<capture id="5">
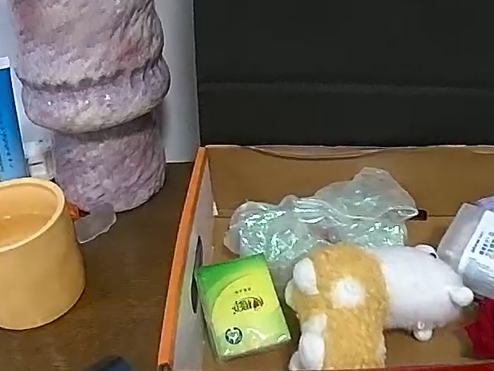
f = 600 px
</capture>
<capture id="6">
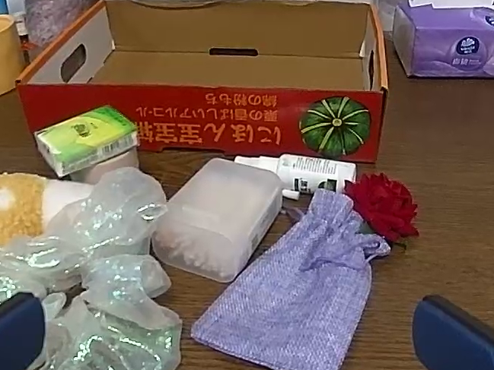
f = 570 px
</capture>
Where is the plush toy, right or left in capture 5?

Right

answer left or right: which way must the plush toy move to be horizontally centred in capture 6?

Right

